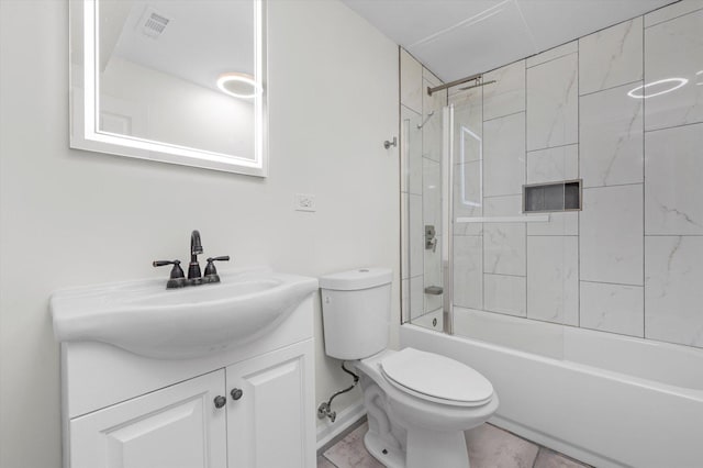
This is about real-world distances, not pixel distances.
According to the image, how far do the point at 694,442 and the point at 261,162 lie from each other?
200cm

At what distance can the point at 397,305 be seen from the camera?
6.65 ft

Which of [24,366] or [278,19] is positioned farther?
[278,19]

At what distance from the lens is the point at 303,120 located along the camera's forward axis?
146 centimetres

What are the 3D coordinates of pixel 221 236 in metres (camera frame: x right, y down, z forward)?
(-0.51, 0.01, 1.16)

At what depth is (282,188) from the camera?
137 centimetres

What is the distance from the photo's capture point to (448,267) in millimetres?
1804

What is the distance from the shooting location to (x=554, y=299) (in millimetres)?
1724

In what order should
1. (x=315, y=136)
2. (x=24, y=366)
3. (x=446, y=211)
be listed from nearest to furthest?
(x=24, y=366) < (x=315, y=136) < (x=446, y=211)

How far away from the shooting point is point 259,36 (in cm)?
129

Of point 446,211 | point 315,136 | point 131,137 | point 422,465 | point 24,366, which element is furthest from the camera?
point 446,211

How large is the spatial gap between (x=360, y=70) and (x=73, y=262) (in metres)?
1.64

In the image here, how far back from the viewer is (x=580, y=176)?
6.52ft

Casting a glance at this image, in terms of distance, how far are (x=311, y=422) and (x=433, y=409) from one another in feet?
1.50

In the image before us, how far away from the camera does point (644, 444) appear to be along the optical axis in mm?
1218

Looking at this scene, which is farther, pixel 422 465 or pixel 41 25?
pixel 422 465

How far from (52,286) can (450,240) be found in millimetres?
1734

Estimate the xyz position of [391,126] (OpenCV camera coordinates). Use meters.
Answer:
(0.27, -0.72, 2.02)

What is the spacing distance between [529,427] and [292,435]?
4.06 feet

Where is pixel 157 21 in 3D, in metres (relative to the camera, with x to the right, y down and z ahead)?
(-0.68, -0.74, 1.05)

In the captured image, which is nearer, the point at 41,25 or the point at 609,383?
the point at 41,25

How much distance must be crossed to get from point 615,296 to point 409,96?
188 centimetres

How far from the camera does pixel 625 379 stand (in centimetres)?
128
